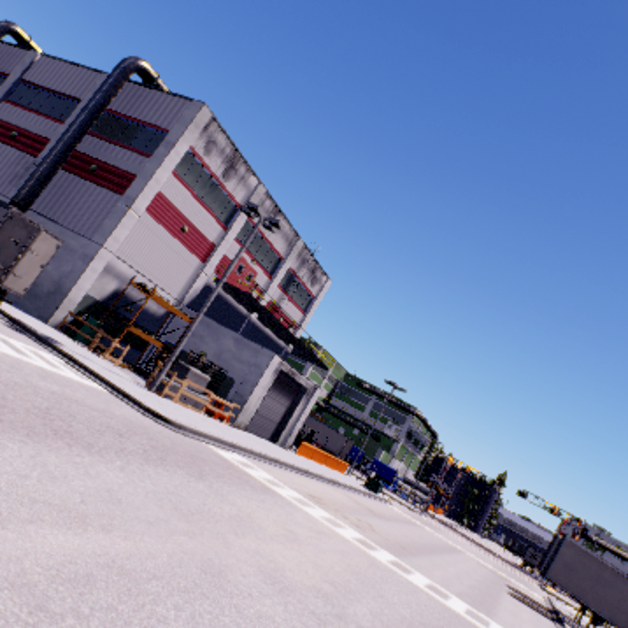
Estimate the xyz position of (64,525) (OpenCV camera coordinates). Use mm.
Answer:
(-3076, 2604, 7282)

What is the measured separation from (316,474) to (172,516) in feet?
83.7

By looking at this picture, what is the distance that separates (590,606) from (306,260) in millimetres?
31757

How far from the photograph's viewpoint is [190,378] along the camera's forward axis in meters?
28.4

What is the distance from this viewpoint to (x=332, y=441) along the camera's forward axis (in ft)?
248

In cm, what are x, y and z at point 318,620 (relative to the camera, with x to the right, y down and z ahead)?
(10, 485, 918)

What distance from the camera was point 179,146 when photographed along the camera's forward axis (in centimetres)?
3201

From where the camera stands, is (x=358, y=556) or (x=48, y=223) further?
(x=48, y=223)

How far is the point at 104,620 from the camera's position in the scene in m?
5.65

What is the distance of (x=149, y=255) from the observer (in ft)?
111

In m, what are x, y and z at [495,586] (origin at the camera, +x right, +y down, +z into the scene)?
(10.44, 15.49, 32.26)

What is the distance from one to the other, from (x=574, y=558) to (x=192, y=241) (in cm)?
3034

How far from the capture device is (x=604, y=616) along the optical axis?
105ft

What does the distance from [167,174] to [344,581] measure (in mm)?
25481

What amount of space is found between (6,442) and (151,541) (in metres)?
2.82

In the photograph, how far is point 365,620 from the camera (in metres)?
10.7

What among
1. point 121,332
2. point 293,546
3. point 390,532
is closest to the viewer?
point 293,546

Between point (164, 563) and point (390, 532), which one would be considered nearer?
point (164, 563)

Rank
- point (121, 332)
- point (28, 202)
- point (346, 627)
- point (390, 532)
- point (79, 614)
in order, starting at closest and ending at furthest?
point (79, 614), point (346, 627), point (390, 532), point (28, 202), point (121, 332)

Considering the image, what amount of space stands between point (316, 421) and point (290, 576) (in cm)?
6742

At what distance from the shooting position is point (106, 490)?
377 inches

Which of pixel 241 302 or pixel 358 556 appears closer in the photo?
pixel 358 556

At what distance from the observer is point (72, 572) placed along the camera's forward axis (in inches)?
245
